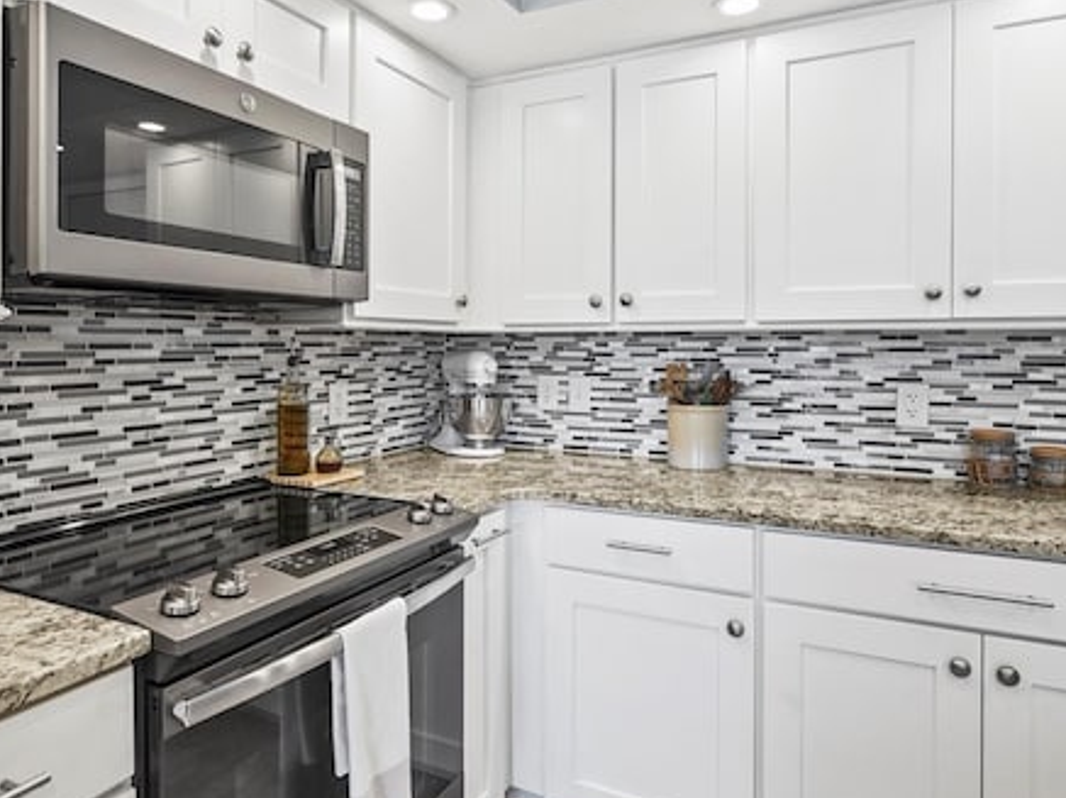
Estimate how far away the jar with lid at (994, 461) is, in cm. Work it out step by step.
Endpoints: (990, 427), (990, 488)
Actual span ≈ 16.0 cm
Apparent span = 488 - 427 = 61 px
Focal length ≈ 730 px
Depth = focal length · actual span / apparent span = 730 · 16.0 / 61 = 191.5 cm
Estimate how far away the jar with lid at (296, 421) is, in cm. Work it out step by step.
Endpoints: (294, 350), (294, 477)
Actual span ≈ 33.7 cm
Apparent span = 477 - 350 = 127 px
Depth = focal length · actual span / apparent span = 730 · 33.7 / 127 = 193.7 cm
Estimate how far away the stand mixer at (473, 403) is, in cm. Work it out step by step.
Endpoints: (468, 349), (468, 458)
Actual span ≈ 35.9 cm
Apparent span = 458 - 349 = 109 px
Depth = focal length · actual span / apparent span = 730 · 35.9 / 109 = 240.4 cm
